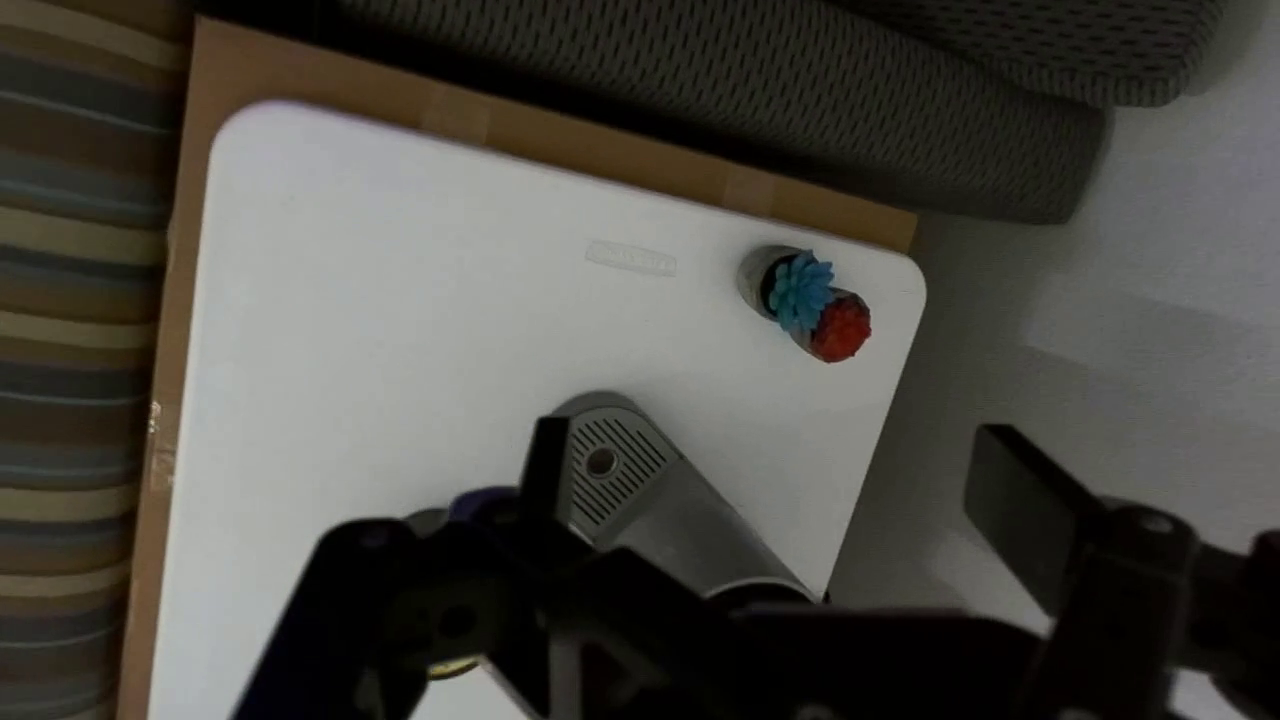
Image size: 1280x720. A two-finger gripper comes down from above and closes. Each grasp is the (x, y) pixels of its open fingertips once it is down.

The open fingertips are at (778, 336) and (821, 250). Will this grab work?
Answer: Yes

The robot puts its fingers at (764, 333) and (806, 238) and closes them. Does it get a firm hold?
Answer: Yes

